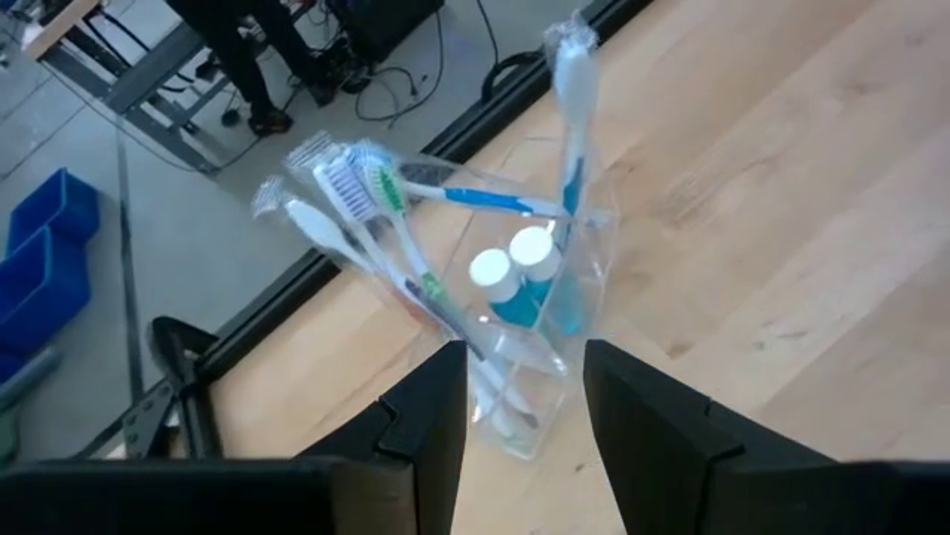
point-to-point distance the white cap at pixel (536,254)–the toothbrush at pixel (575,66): 9.1 centimeters
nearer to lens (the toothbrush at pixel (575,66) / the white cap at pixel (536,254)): The toothbrush
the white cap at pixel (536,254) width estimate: 2.8 centimeters
